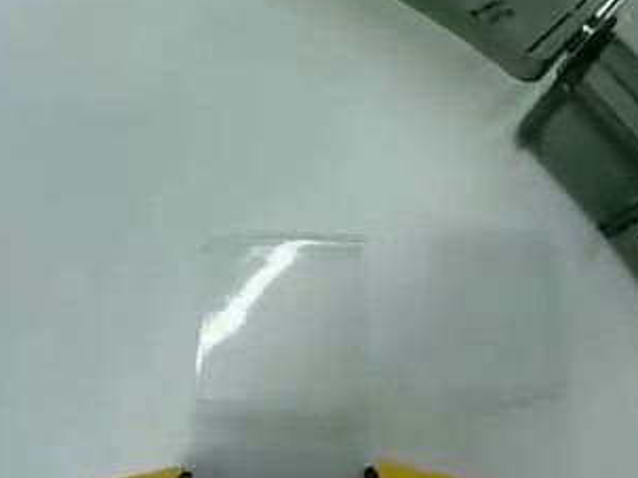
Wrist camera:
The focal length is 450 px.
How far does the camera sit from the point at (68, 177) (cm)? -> 14.2
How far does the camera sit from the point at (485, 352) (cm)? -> 14.0
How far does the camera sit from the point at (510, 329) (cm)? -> 14.4
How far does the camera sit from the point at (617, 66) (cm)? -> 20.5
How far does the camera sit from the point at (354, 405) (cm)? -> 12.9
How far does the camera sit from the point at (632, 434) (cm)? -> 13.6
